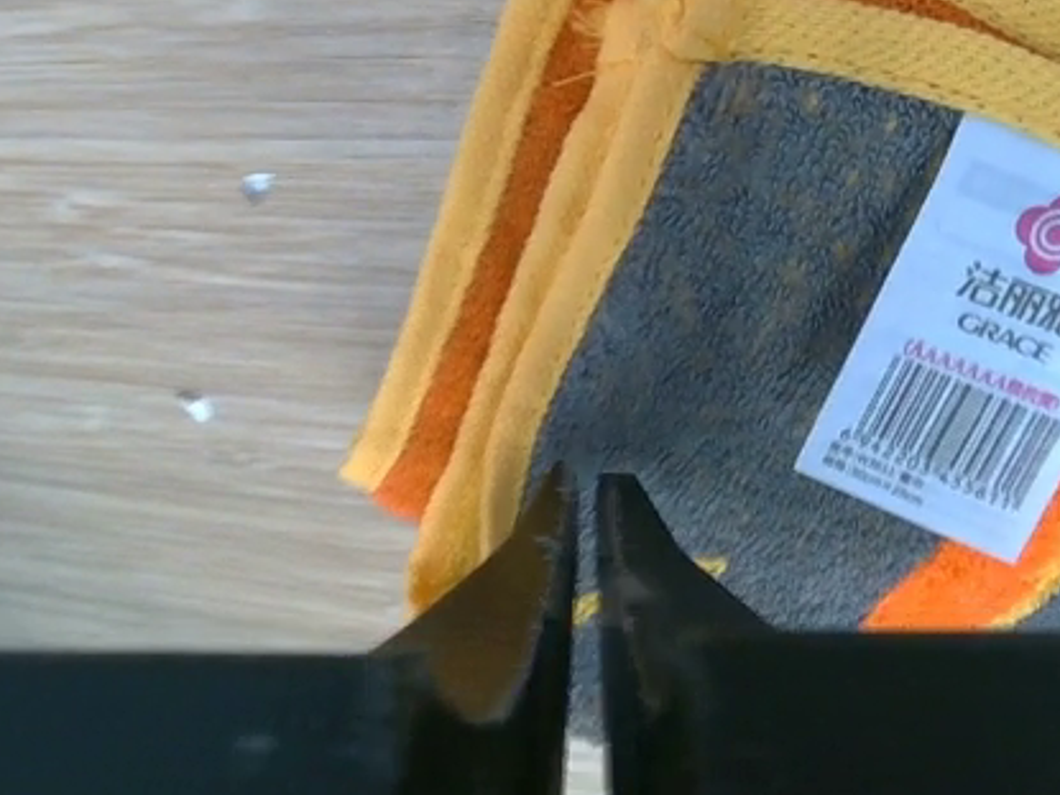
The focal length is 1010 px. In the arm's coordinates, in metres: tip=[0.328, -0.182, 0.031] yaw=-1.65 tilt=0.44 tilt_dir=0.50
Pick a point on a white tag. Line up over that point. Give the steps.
White tag: pixel (1040, 264)
Spot straight below the gripper: (621, 432)
Offset right in the picture ≈ 0.054 m
Offset up in the picture ≈ 0.044 m
Picture right, in the arm's axes = (cos(yaw), sin(yaw)) = (cos(-1.65), sin(-1.65)) = (-0.079, -0.997)
Picture up, in the arm's axes = (-sin(yaw), cos(yaw)) = (0.997, -0.079)
Move = offset right × picture right + offset up × picture up = 0.054 × (-0.079, -0.997) + 0.044 × (0.997, -0.079) = (0.040, -0.057) m
Target = tip + move = (0.328, -0.182) + (0.040, -0.057) = (0.368, -0.239) m
Distance to move = √(0.040² + (-0.057)²) = 0.070 m
Already lined up (within 0.02 m)? 0.070 ≥ 0.02, so no
